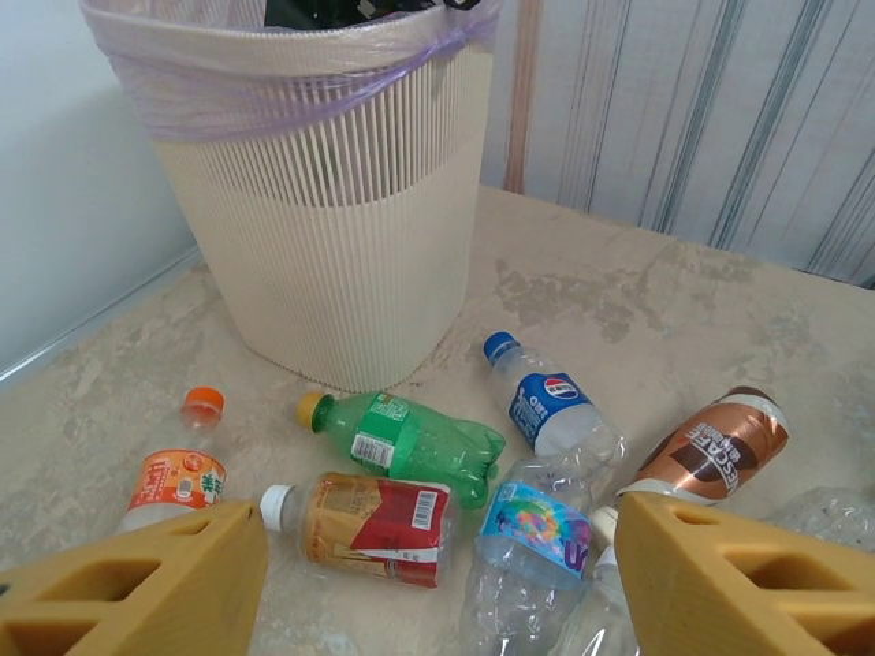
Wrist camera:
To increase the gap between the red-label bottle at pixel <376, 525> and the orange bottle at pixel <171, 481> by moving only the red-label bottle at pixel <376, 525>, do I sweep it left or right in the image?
right
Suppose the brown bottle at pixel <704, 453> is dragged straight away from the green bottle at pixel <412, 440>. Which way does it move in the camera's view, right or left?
right
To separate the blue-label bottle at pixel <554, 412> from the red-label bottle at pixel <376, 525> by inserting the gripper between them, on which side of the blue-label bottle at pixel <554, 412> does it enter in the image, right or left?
left
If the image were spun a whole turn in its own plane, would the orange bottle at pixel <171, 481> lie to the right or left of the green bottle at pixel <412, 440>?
left
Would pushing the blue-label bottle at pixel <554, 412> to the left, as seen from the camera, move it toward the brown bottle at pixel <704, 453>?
no
